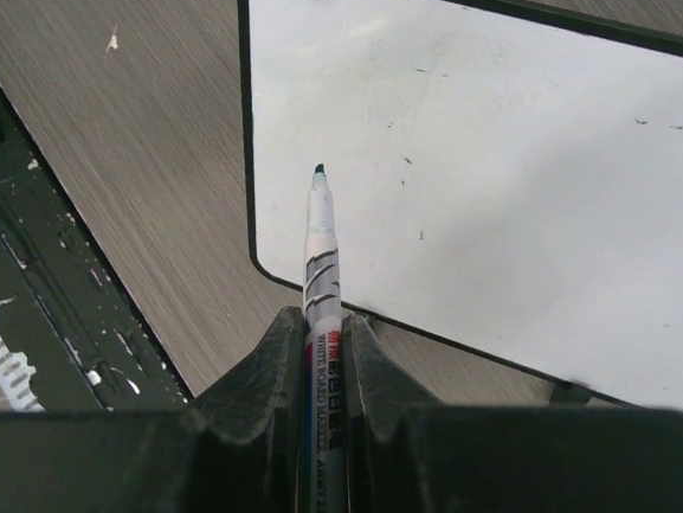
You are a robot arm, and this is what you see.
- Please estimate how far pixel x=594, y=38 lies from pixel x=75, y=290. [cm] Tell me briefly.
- From pixel x=594, y=38 to pixel x=75, y=290 it is 38.6 cm.
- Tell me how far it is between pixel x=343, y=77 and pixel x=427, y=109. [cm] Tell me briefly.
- Taking depth into account, pixel x=343, y=77 and pixel x=427, y=109 are 4.2 cm apart.
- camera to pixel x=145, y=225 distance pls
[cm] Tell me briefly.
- From where the picture was taken, pixel x=145, y=225 is about 39.7 cm away.
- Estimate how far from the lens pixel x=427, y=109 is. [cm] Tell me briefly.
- From where the picture was taken, pixel x=427, y=109 is about 23.6 cm away.
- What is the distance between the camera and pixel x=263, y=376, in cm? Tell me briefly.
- In this image, the depth of pixel x=263, y=376 is roughly 9.6 cm.
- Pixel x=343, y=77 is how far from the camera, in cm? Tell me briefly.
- Pixel x=343, y=77 has a depth from the camera of 24.0 cm.
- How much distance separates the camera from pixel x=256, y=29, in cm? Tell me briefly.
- Pixel x=256, y=29 has a depth from the camera of 24.1 cm.
